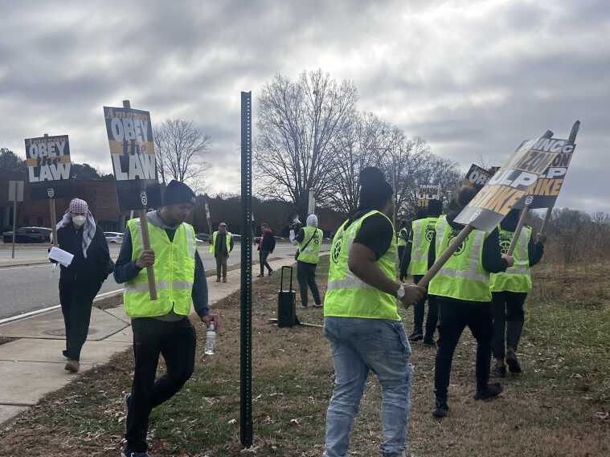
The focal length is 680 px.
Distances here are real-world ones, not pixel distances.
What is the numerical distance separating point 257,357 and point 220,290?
931cm

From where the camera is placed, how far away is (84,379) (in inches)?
270

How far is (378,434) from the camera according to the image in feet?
17.3

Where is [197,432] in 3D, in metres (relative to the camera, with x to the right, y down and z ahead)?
(-0.83, 1.57, 5.24)

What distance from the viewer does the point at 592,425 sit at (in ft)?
17.7

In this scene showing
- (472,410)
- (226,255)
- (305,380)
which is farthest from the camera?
(226,255)

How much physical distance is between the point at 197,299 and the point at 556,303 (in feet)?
32.3

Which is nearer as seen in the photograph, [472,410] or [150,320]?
[150,320]

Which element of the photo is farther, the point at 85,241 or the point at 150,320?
the point at 85,241

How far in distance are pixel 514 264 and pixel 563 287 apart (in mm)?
8856

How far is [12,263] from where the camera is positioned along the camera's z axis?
75.7ft

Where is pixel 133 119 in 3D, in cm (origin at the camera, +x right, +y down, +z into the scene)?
(-122, -78, 484)

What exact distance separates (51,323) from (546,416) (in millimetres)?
7712

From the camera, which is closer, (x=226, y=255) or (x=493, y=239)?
(x=493, y=239)

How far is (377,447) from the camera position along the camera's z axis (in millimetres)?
4974

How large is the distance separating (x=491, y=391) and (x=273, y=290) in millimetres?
11652

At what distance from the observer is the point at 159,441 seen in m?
5.05

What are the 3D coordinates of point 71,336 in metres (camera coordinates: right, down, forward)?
(-2.49, 1.15, 7.22)

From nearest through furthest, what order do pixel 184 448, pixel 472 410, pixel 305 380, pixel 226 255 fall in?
pixel 184 448
pixel 472 410
pixel 305 380
pixel 226 255

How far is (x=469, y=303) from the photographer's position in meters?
5.80

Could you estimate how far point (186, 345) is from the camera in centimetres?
459

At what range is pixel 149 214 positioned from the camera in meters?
4.81

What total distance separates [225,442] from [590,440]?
104 inches
